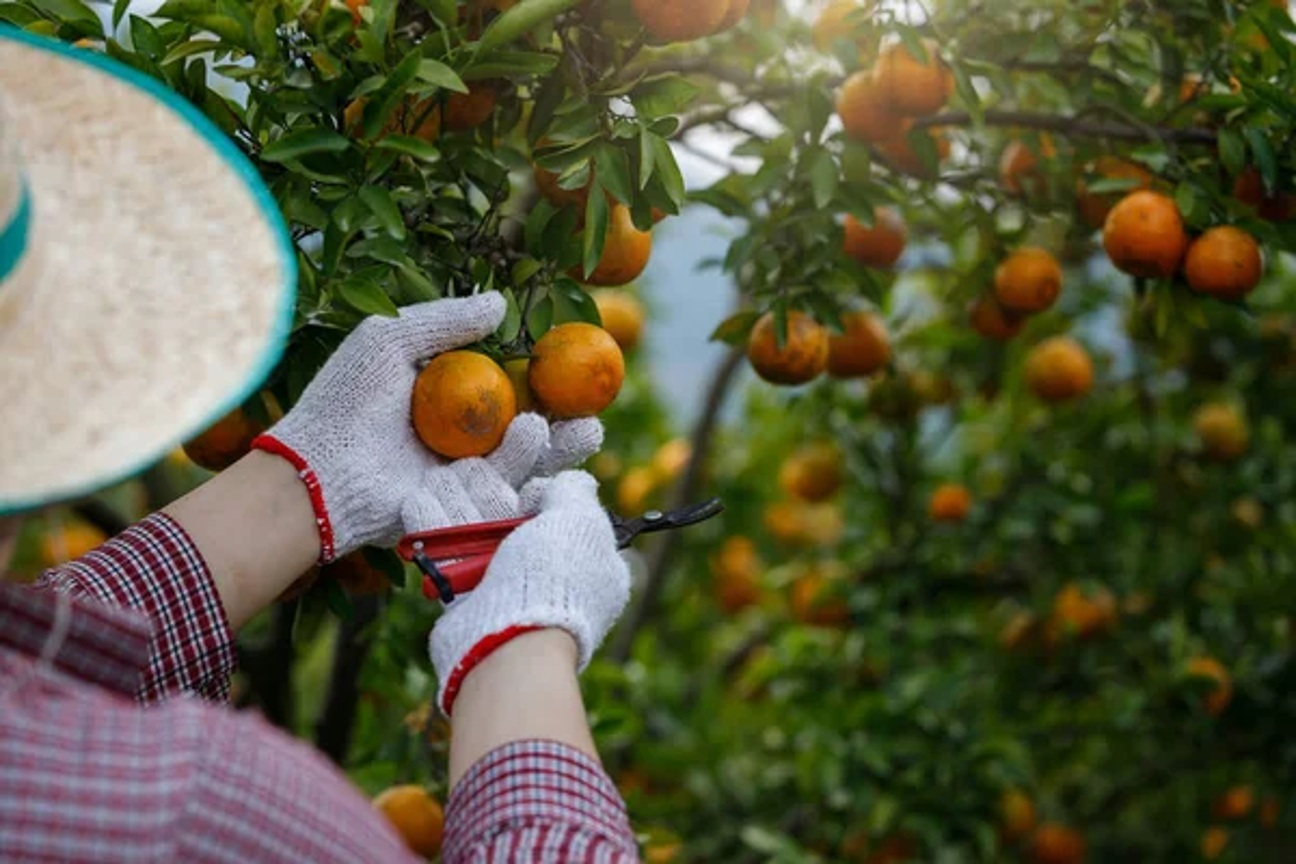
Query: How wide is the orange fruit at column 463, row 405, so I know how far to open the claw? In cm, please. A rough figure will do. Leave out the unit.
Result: 6
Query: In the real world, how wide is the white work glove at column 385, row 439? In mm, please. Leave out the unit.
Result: 128
